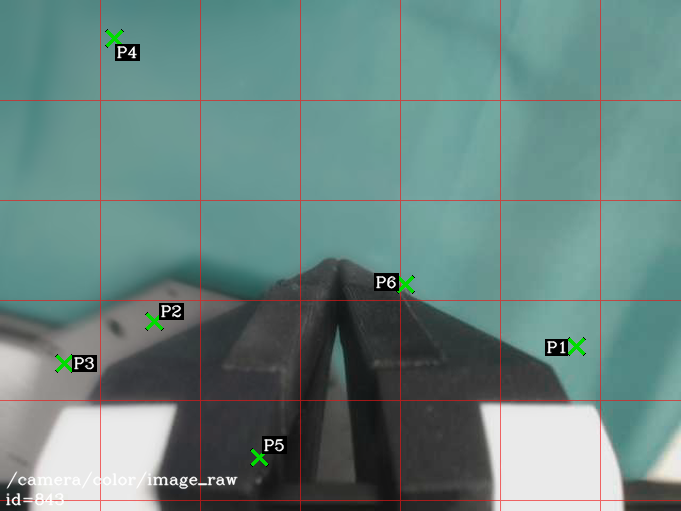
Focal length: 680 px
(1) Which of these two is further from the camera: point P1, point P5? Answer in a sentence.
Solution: Point P1 is deeper.
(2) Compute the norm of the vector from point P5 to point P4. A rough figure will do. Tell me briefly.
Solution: Estimated: 328 millimeters.
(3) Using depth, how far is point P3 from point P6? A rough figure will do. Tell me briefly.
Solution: Roughly 216 millimeters in a straight line.
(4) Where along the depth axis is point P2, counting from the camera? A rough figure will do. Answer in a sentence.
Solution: It's about 409 millimeters away.
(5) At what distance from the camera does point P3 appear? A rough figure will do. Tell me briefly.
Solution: 416 millimeters, roughly.
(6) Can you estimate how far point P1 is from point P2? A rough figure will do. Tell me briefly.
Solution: Roughly 268 millimeters.
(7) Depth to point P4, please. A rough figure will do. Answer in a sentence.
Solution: I'd say 366 millimeters.
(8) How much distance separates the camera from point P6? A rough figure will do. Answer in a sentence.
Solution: It's roughly 418 millimeters from the lens.
